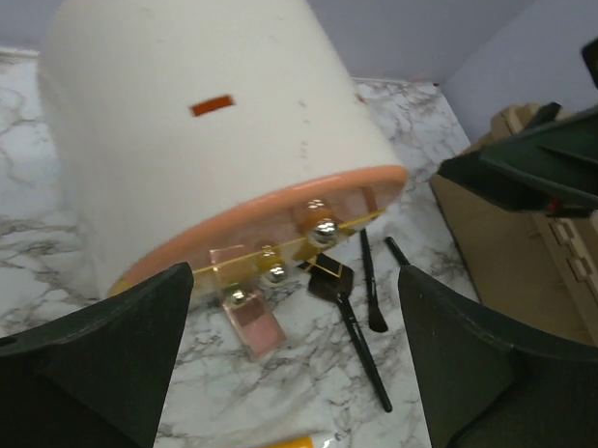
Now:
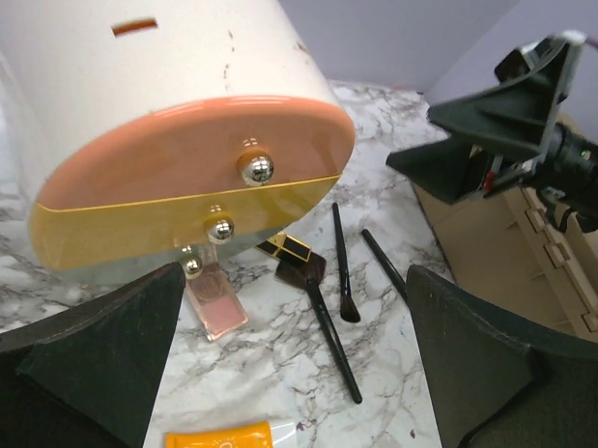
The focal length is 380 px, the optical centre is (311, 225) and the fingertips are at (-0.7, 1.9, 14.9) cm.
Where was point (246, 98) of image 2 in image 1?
[325, 177]
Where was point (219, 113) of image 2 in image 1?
[300, 195]
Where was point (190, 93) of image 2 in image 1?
[274, 179]
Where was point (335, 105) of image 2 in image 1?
[397, 164]
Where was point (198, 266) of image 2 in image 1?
[244, 295]
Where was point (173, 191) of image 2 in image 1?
[240, 253]
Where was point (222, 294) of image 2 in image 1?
[261, 315]
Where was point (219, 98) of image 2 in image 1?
[301, 181]
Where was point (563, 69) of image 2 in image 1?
out of view
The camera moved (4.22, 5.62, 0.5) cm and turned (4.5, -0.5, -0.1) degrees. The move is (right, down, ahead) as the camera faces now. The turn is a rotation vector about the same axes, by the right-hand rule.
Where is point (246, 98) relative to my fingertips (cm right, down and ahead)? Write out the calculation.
In image 1: (325, 177)
Lens distortion: small
With the camera's turn undone = (325, 177) rotated by (-4.5, 0.5, 0.1) degrees = (328, 207)
Disparity in y = 207 - 98 = 109 px
Pixels from centre = 207 - 225 = -18 px
Depth = (focal length * move down - pixels from centre * move ahead) / disparity = (380 * 5.62 - (-18) * 0.5) / 109 = (2135.6 - (-9)) / 109 = 2144.6 / 109 = 19.7 cm
Right of the camera = (x - centre x) * depth / focal length = (246 - 311) * 19.7 / 380 = -3.4 cm
Down from the camera = (y - centre y) * depth / focal length = (98 - 225) * 19.7 / 380 = -6.6 cm
From the fingertips = (right, down, depth) - fingertips = (-3.4, -6.6, 19.7) - (-0.7, 1.9, 14.9) = (-2.7, -8.5, 4.8) cm
Would closing now pinch that exact spot? no
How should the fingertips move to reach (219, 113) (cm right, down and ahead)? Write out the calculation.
In image 1: (300, 195)
Lens distortion: small
With the camera's turn undone = (300, 195) rotated by (-4.5, 0.5, 0.1) degrees = (303, 225)
Disparity in y = 225 - 113 = 112 px
Pixels from centre = 225 - 225 = 0 px
Depth = (focal length * move down - pixels from centre * move ahead) / disparity = (380 * 5.62 - 0 * 0.5) / 112 = (2135.6 - 0) / 112 = 2135.6 / 112 = 19.1 cm
Right of the camera = (x - centre x) * depth / focal length = (219 - 311) * 19.1 / 380 = -4.6 cm
Down from the camera = (y - centre y) * depth / focal length = (113 - 225) * 19.1 / 380 = -5.6 cm
From the fingertips = (right, down, depth) - fingertips = (-4.6, -5.6, 19.1) - (-0.7, 1.9, 14.9) = (-3.9, -7.5, 4.2) cm
Would closing now pinch that exact spot? no
